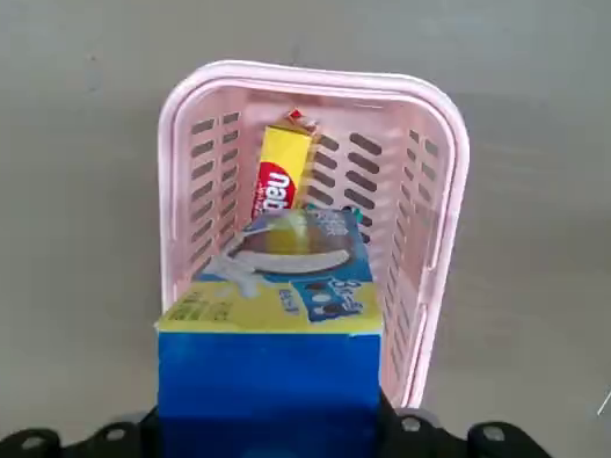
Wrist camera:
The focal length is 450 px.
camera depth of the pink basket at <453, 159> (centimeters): 27.7
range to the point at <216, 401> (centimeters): 12.1
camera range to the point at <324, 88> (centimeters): 26.9
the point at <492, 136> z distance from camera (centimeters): 41.5
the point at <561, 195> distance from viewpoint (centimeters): 42.7
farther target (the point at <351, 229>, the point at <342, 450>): point at <351, 229>
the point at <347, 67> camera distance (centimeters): 40.7
